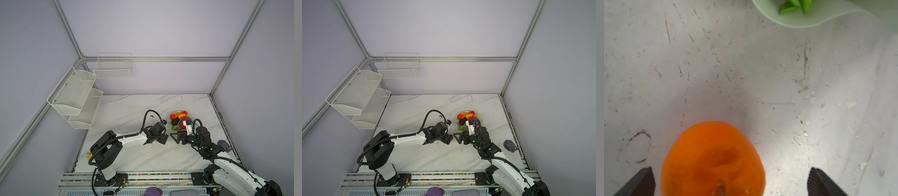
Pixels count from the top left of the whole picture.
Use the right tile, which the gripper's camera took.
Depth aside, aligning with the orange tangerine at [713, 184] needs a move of 0.4 in left and 0.3 in down.
